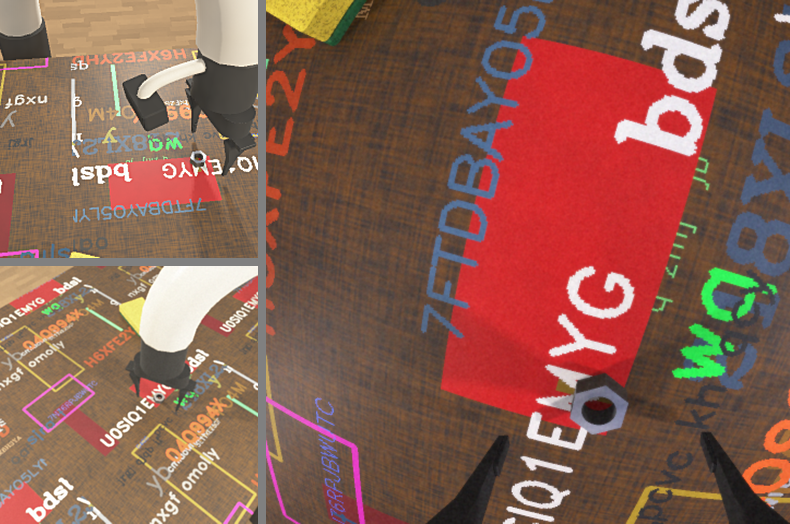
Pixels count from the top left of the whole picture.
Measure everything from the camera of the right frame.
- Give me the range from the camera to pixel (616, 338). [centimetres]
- about 13.4 cm
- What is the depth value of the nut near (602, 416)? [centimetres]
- about 13.6 cm
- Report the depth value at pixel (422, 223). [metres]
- about 0.138 m
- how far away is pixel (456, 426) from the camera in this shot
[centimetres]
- about 15.4 cm
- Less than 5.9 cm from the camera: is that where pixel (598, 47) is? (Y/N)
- N
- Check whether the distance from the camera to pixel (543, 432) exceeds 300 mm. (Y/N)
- N
